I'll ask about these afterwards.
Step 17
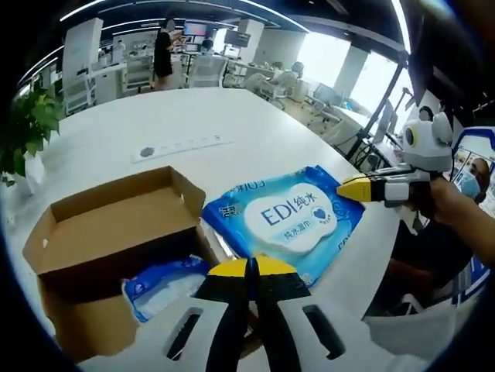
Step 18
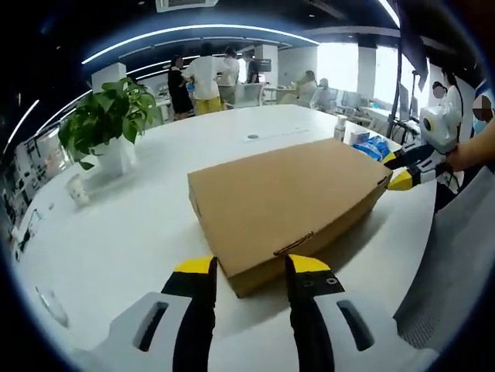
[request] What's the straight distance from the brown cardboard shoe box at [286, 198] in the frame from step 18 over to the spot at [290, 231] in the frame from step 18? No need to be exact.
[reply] They're about 4cm apart.
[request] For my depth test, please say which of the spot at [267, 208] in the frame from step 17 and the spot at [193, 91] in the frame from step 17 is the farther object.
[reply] The spot at [193, 91] in the frame from step 17, by depth.
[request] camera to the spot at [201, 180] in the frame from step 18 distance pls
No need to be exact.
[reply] Close to 19cm.
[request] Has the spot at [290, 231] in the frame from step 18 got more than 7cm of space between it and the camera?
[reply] Yes
